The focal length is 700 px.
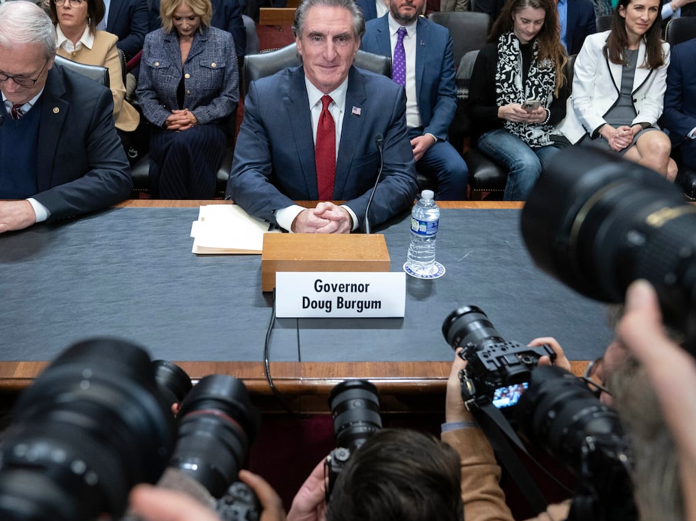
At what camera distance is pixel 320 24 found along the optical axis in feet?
7.35

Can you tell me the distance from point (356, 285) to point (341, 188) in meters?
0.87

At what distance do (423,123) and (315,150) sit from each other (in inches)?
46.4

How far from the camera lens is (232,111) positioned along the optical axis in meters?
3.45

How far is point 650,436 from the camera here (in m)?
0.72

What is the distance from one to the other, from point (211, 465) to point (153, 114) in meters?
2.69

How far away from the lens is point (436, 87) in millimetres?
3410

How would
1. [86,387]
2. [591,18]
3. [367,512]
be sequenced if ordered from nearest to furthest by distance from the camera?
[86,387] < [367,512] < [591,18]

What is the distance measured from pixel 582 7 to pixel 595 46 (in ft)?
3.10

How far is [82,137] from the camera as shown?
2.22 meters

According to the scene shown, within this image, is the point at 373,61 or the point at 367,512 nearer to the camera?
the point at 367,512

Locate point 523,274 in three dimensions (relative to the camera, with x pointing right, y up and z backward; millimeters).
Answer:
(445, -33, -1835)

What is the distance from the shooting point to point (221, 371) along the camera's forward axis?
1434mm

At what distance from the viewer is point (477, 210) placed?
221 centimetres

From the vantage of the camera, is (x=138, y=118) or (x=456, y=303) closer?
(x=456, y=303)

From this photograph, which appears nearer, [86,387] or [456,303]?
[86,387]

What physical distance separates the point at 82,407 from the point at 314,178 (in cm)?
180

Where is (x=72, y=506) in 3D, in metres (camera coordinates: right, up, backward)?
(-0.22, -0.19, -0.55)

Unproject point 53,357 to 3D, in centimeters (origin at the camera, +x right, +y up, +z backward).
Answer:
(-62, -20, -146)

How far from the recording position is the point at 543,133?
337cm

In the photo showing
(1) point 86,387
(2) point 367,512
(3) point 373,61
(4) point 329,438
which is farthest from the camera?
(3) point 373,61

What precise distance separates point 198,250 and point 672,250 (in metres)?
1.36

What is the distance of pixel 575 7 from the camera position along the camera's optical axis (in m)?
4.24
